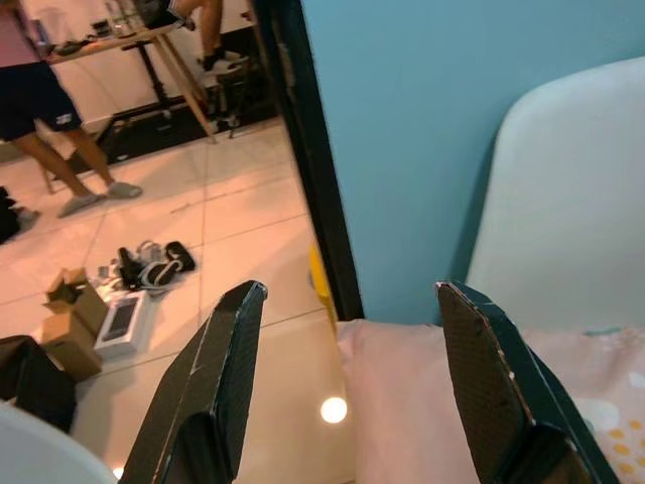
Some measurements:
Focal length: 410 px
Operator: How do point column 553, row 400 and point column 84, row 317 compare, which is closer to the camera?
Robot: Pretty sure it's point column 553, row 400.
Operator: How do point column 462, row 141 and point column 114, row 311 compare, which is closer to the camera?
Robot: Pretty sure it's point column 462, row 141.
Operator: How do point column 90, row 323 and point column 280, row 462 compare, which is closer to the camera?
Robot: Pretty sure it's point column 280, row 462.
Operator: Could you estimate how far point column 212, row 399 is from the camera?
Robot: 68 millimeters from the camera.
